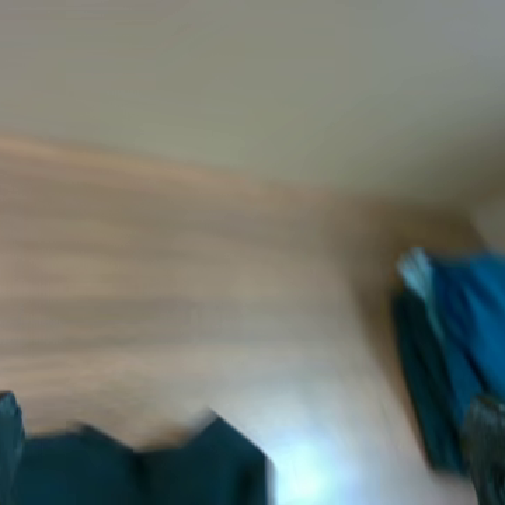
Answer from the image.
which direction does the black fabric seen at column 424, row 369 have to move sideways to be centered in the pic?
Left.

Would the robot find the black fabric seen at column 424, row 369 narrow enough for its fingers, which open to 60mm? Yes or no?
Yes.

